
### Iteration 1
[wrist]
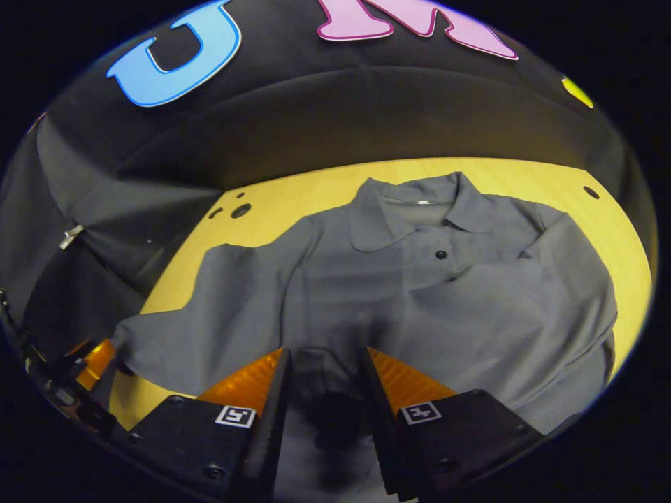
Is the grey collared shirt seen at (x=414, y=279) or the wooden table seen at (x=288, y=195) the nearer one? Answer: Should be the grey collared shirt.
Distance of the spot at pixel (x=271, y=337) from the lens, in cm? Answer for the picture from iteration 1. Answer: Approximately 22.2 centimetres.
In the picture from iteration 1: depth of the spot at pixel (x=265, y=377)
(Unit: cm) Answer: Looks like 9.7 centimetres.

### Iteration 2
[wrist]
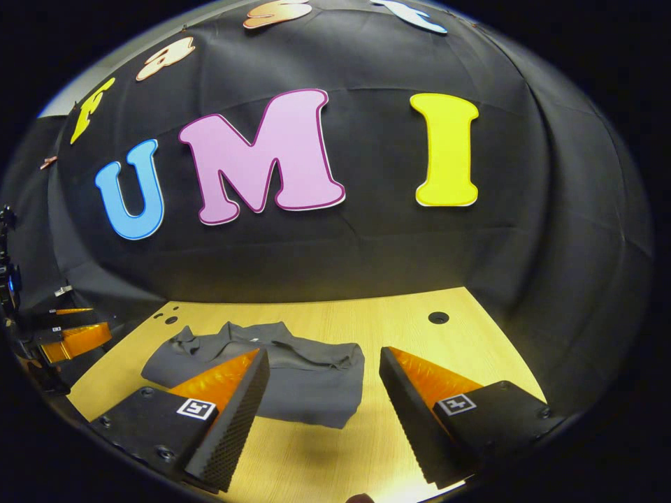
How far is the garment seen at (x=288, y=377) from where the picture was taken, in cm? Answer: 36.5 centimetres from the camera.
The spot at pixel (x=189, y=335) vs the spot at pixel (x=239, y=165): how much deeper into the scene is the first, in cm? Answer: Roughly 8.6 centimetres.
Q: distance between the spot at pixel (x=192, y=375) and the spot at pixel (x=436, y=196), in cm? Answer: About 72.5 centimetres apart.
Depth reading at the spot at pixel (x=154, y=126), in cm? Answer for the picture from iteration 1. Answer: I'd estimate 27.6 centimetres.
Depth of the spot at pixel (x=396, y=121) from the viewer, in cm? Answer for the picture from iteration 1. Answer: About 35.1 centimetres.
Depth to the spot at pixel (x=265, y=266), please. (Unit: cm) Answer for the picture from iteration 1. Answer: Depth: 30.3 centimetres.
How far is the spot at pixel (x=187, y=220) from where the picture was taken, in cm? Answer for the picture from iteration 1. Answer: Somewhere near 51.5 centimetres.
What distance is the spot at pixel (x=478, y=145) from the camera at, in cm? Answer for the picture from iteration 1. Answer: 36.7 centimetres.
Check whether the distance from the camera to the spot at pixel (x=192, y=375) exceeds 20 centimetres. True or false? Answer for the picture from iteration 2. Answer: true
